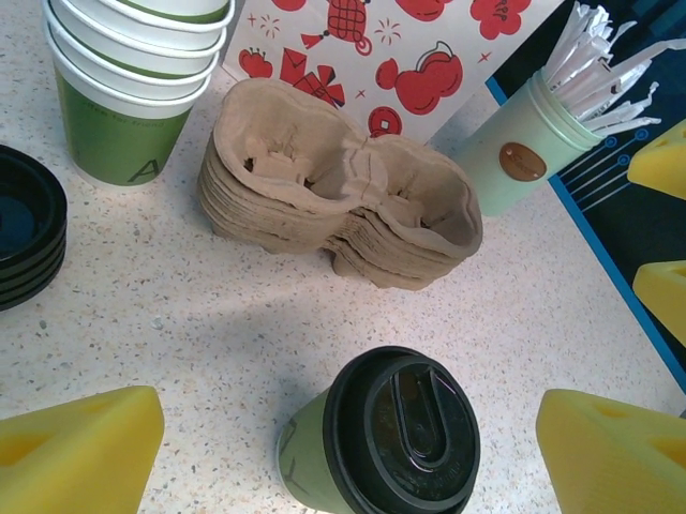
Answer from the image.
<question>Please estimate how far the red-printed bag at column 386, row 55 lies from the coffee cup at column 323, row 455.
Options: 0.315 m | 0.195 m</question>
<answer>0.315 m</answer>
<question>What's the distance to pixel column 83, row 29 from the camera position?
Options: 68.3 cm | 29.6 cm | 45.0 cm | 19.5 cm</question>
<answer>19.5 cm</answer>
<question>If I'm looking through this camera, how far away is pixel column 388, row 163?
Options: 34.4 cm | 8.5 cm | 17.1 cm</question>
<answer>34.4 cm</answer>
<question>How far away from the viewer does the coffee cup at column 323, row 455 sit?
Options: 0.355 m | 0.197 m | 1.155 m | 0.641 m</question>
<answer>0.197 m</answer>
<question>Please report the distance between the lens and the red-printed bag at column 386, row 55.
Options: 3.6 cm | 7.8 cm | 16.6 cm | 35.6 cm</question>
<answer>35.6 cm</answer>
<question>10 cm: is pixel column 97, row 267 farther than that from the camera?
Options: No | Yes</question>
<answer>Yes</answer>
